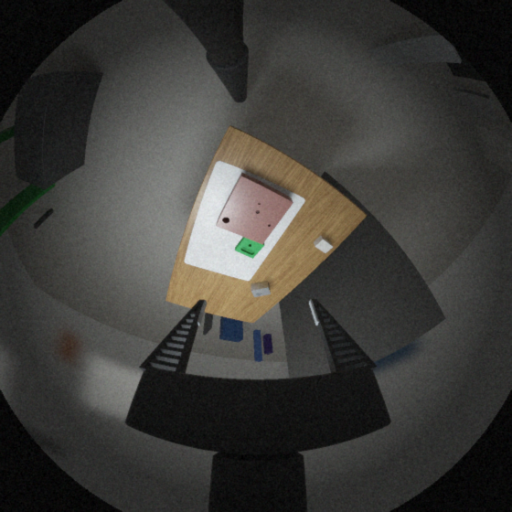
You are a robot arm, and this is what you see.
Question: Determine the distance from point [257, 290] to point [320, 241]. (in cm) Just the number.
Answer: 31

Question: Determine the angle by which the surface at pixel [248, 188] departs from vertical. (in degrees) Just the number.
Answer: 90

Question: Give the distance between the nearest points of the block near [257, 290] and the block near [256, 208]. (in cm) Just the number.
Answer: 22

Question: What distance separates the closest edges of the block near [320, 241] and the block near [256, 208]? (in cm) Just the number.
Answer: 17

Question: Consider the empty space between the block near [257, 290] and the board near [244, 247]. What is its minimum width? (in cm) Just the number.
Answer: 15

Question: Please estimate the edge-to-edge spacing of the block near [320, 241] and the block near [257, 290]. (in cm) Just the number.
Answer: 24

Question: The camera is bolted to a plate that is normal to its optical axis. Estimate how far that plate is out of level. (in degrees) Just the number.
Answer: 43

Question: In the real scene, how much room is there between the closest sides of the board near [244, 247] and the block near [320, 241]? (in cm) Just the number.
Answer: 17

